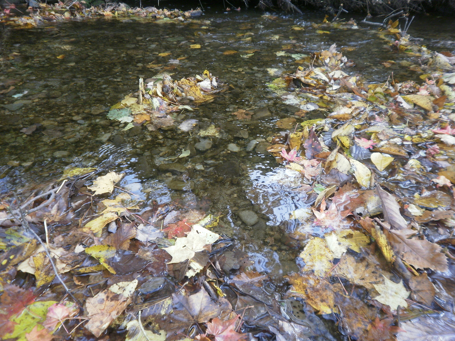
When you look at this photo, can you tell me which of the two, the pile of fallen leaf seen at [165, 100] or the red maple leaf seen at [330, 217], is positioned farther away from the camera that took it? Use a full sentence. Between the pile of fallen leaf seen at [165, 100] and the red maple leaf seen at [330, 217], the object deeper in the scene is the pile of fallen leaf.
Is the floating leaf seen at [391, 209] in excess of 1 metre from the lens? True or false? False.
